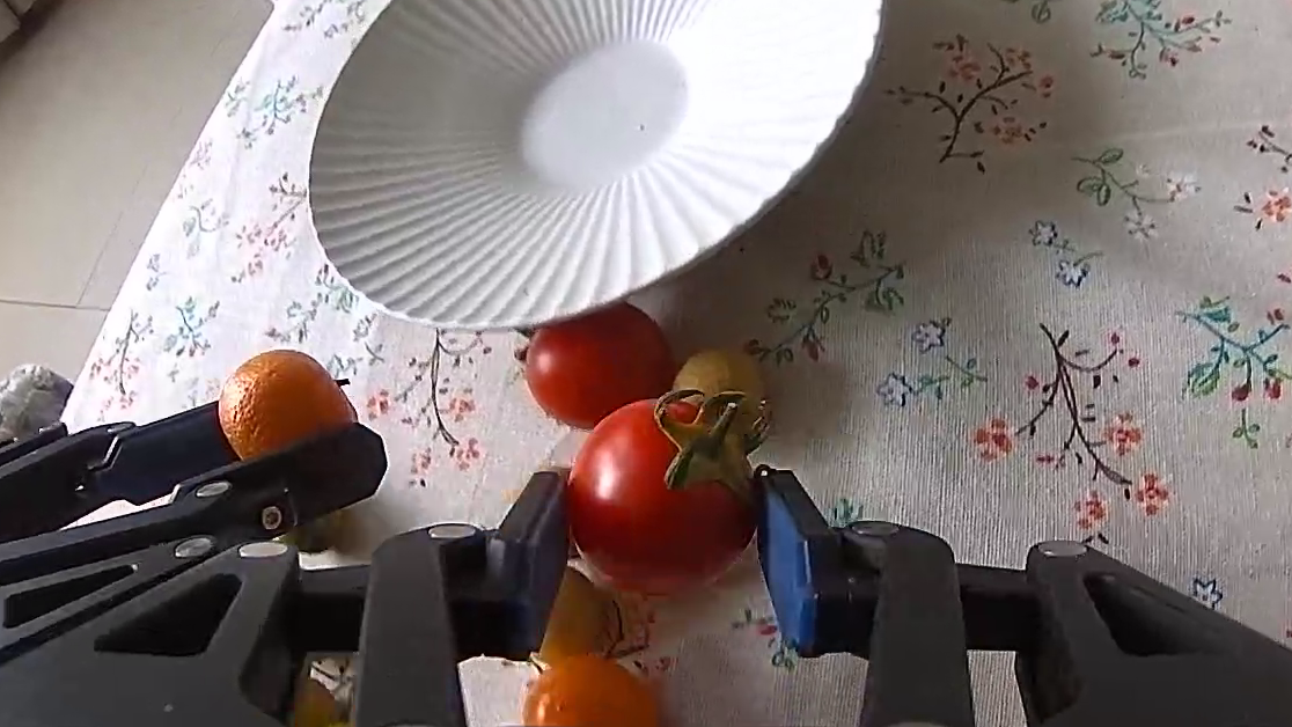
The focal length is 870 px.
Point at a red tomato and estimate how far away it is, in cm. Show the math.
Location: (600, 362)
Edge pixels: (532, 393), (661, 333)
Size in the image = √((661 − 532)² + (393 − 333)²) = 142 px
Actual size ≈ 4.0 cm
Depth = focal length × actual size ÷ size in the image = 870 × 4.0 ÷ 142 = 24.5 cm
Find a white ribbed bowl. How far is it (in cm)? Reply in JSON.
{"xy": [607, 80], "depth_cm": 31.6}
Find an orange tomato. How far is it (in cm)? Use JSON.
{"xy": [581, 691], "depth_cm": 18.5}
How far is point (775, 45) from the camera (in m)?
0.271
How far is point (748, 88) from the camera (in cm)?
27.2
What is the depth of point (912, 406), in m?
0.220
